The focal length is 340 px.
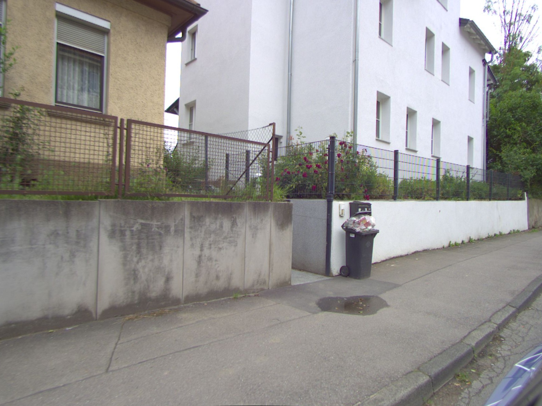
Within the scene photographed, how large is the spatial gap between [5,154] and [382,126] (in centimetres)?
935

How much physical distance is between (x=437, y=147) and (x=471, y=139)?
13.1ft

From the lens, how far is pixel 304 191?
8.11 meters

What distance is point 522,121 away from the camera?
1810 cm

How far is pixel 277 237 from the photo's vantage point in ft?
17.3

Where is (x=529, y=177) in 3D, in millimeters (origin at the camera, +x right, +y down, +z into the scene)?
(12383, -1199, 16706)

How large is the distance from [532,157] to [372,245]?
1608 centimetres

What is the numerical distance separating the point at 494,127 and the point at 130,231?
21680 millimetres

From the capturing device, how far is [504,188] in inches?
618

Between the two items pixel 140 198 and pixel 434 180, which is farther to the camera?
pixel 434 180

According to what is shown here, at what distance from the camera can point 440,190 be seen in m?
10.8

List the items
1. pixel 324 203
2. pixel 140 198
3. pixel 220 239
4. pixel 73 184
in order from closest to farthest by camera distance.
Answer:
pixel 73 184
pixel 140 198
pixel 220 239
pixel 324 203

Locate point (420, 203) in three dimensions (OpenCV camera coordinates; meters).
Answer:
(3.81, 0.01, 8.75)

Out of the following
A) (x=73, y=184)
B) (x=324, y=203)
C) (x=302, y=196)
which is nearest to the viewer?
(x=73, y=184)

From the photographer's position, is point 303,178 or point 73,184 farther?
point 303,178

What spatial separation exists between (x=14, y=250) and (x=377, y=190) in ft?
25.3

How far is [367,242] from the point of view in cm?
603

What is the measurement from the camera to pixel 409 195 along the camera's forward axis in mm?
9602

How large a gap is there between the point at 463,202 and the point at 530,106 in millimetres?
11740

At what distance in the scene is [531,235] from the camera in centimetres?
1326

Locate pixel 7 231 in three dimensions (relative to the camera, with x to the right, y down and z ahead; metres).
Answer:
(-2.33, 0.24, 2.88)

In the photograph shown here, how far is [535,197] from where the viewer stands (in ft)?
56.6

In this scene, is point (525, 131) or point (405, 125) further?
point (525, 131)
